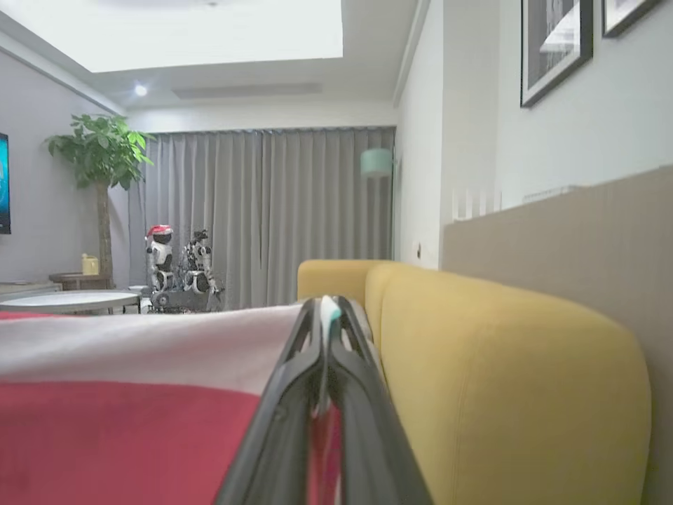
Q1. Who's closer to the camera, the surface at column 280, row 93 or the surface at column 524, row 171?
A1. The surface at column 524, row 171.

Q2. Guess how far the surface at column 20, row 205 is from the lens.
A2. 259 cm.

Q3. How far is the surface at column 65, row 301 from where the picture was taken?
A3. 188 cm.

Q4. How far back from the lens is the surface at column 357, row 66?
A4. 328 cm.

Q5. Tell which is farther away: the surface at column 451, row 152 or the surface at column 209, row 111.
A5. The surface at column 209, row 111.

